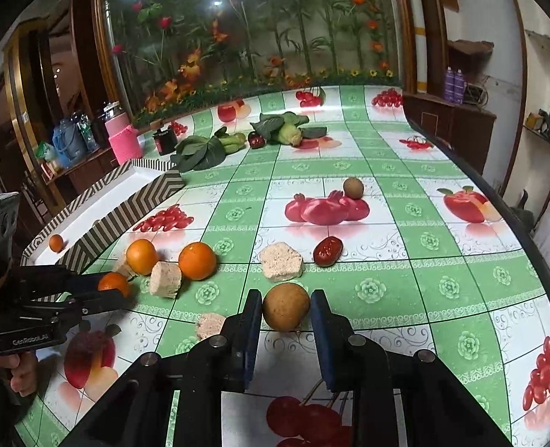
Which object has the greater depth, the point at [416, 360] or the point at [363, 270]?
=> the point at [363, 270]
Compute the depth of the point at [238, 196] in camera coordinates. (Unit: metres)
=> approx. 0.281 meters
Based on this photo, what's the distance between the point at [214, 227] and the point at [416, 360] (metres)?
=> approx. 0.219 meters
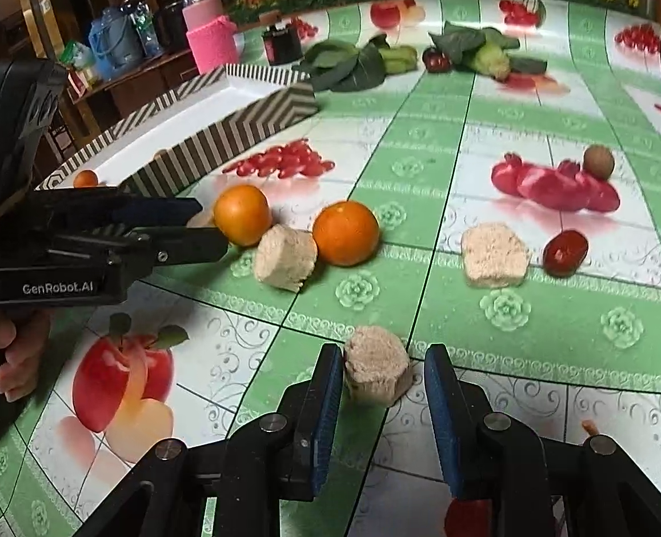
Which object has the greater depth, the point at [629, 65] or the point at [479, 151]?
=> the point at [629, 65]
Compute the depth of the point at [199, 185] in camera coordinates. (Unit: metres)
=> approx. 0.268 meters
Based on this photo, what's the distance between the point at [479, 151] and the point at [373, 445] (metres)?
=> approx. 0.201 meters
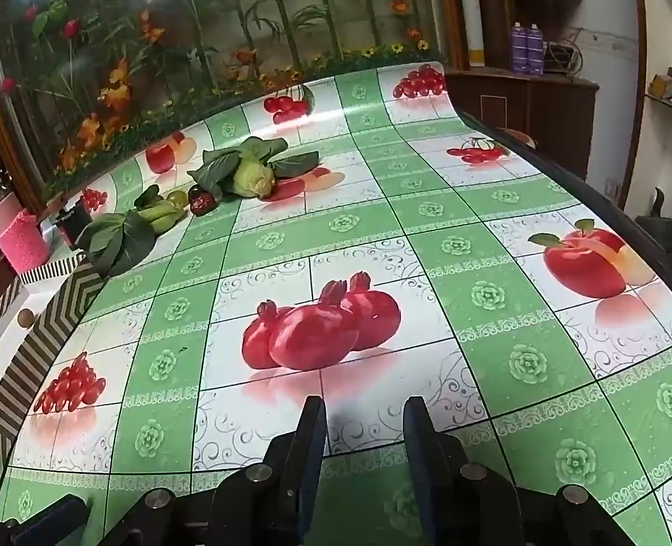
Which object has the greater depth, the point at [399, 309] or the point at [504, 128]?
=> the point at [504, 128]
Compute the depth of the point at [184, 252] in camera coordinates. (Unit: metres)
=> approx. 0.289 meters
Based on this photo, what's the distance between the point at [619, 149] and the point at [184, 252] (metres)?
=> approx. 1.552 meters
